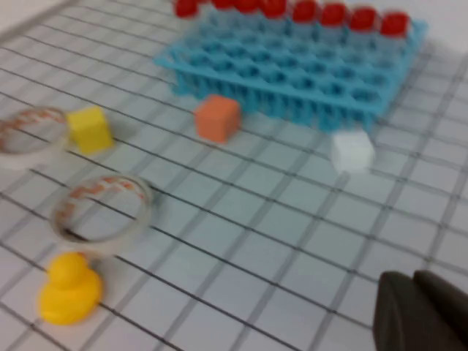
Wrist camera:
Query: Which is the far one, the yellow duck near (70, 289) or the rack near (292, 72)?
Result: It's the rack.
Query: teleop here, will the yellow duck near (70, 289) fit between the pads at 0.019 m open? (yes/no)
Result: no
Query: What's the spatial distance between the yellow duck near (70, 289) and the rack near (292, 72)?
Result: Around 30.6 cm.
